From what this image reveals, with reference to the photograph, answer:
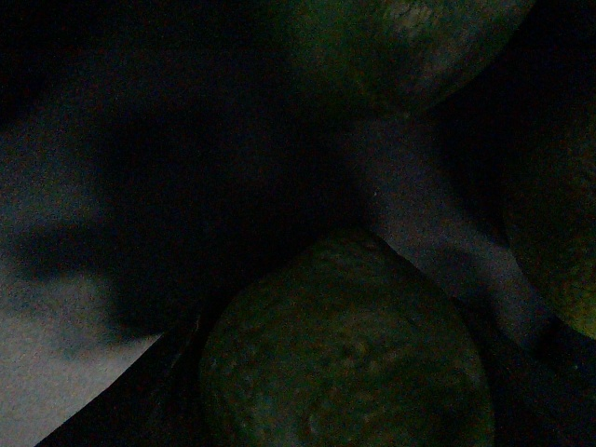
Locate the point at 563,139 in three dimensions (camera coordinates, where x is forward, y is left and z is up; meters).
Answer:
(0.077, -0.055, 0.019)

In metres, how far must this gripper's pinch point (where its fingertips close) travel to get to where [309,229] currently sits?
0.02

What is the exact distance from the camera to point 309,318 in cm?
6.5

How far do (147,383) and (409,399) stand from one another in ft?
0.15

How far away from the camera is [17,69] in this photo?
0.263ft

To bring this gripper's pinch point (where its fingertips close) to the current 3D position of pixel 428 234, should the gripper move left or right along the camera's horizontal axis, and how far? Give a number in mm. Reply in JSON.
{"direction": "right", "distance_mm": 33}

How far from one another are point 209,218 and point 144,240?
0.02 meters

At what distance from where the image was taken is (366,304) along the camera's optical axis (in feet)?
0.21

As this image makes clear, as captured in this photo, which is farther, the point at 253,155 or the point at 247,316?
the point at 253,155

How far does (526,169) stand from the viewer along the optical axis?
0.09 m

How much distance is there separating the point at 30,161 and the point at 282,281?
0.07 m

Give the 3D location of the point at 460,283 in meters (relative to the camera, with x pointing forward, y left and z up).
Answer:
(0.124, -0.054, -0.019)

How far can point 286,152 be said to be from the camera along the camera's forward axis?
0.326 ft

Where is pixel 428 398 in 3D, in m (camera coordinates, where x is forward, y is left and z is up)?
(0.061, -0.022, -0.028)

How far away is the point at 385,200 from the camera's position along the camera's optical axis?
110 millimetres

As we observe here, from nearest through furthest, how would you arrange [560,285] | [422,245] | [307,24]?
1. [307,24]
2. [560,285]
3. [422,245]

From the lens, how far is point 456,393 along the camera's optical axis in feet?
0.21

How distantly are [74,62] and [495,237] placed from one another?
131 millimetres

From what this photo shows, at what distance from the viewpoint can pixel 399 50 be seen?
5.8 cm

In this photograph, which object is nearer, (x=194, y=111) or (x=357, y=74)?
(x=357, y=74)

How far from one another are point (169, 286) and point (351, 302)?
0.05 m

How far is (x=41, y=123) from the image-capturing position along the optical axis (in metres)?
0.08

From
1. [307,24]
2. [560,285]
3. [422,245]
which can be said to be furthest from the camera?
[422,245]

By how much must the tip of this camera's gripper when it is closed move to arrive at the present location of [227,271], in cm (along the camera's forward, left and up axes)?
(0.1, 2.7, 1.1)

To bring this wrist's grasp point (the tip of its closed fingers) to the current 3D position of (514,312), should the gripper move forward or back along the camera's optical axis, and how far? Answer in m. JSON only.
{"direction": "forward", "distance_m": 0.033}

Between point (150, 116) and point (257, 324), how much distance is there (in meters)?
0.06
